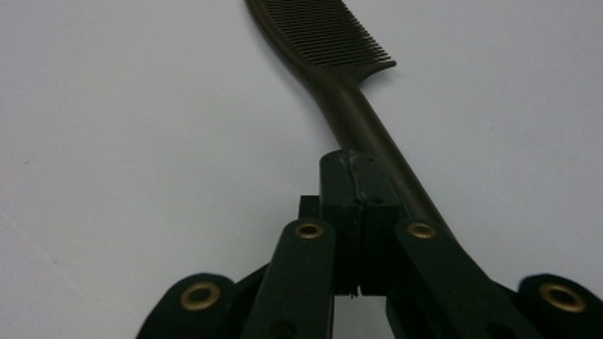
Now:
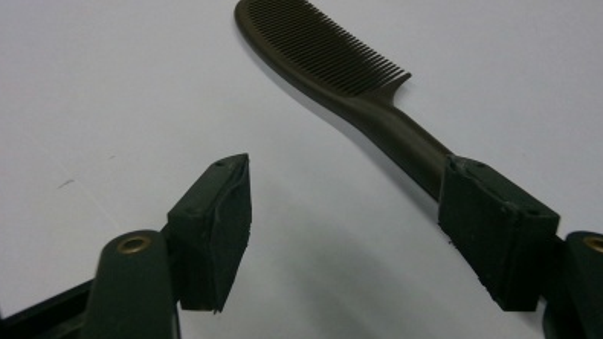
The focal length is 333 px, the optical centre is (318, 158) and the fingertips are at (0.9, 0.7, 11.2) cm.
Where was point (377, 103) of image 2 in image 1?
[337, 78]
